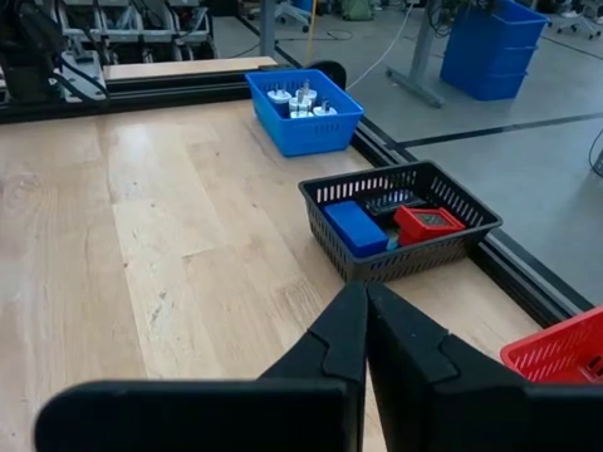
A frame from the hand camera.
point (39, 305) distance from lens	320 mm
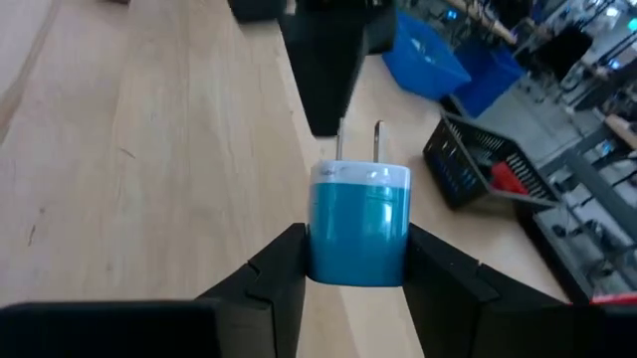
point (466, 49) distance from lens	2923 mm
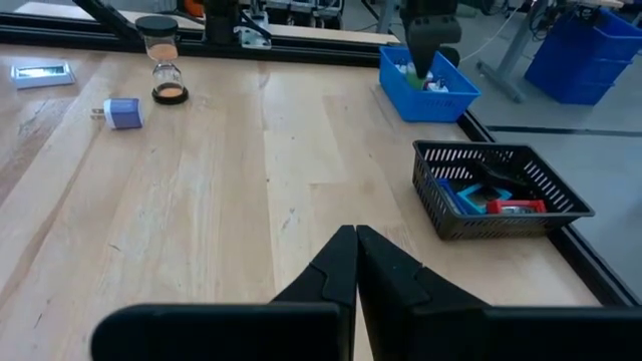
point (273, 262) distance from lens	286 mm
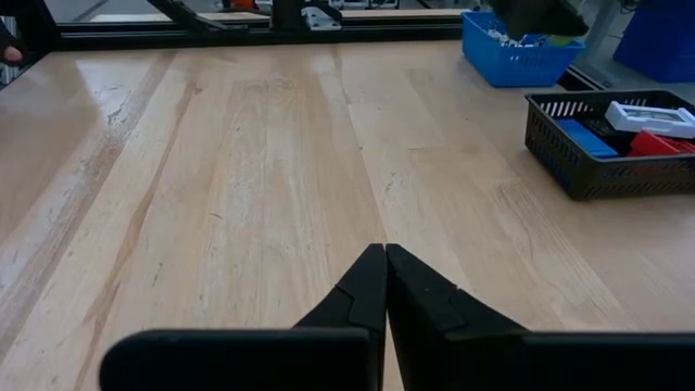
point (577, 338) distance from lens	35 mm
